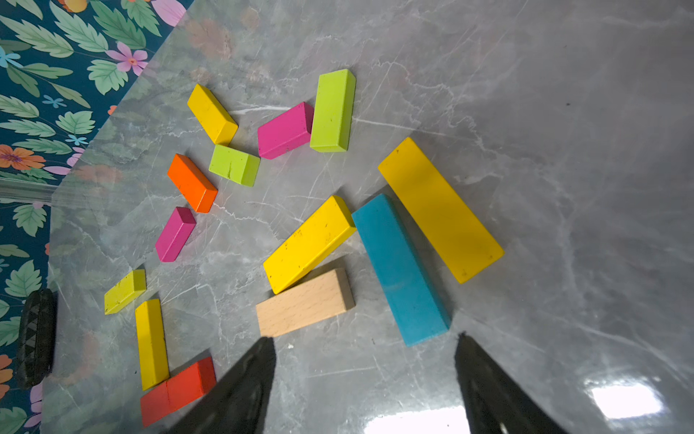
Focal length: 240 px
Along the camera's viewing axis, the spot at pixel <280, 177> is 23.7 centimetres out.
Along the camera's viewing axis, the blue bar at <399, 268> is 15.7 centimetres out.
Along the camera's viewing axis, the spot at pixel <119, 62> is 41.6 centimetres out.
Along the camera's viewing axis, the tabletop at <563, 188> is 13.4 centimetres out.
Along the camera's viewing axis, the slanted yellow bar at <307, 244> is 19.7 centimetres out.
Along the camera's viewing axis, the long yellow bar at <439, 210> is 15.1 centimetres out.
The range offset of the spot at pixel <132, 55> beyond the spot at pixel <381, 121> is 21.9 centimetres.
